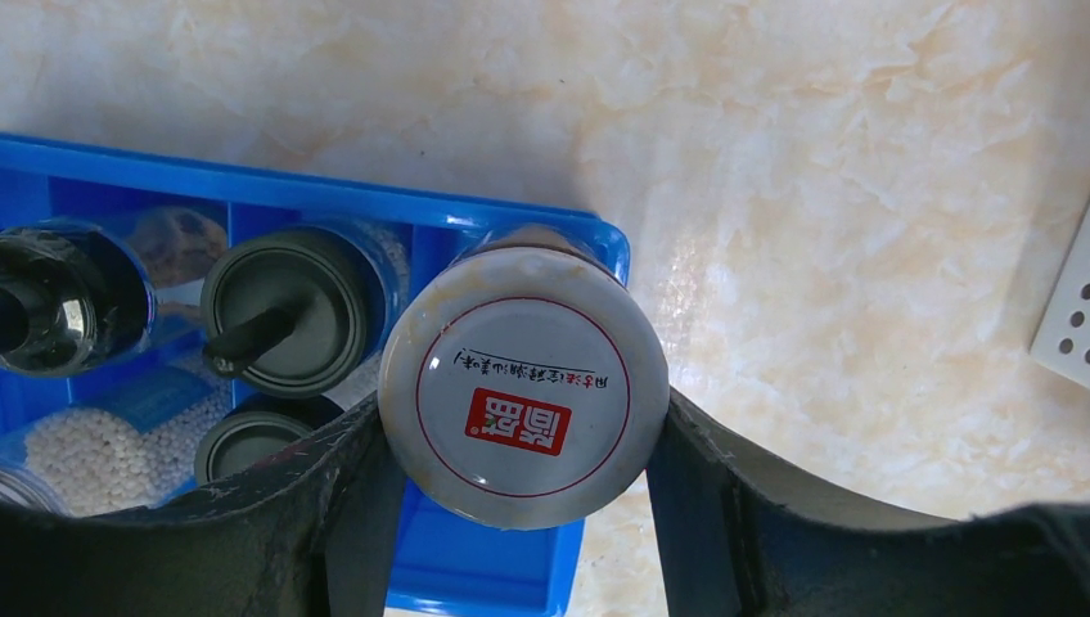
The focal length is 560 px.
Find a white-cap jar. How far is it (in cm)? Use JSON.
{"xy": [523, 386], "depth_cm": 11.5}
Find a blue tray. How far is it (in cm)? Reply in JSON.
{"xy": [471, 568], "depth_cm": 28.9}
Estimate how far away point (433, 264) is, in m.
0.275
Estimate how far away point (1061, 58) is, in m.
0.273
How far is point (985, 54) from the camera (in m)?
0.274
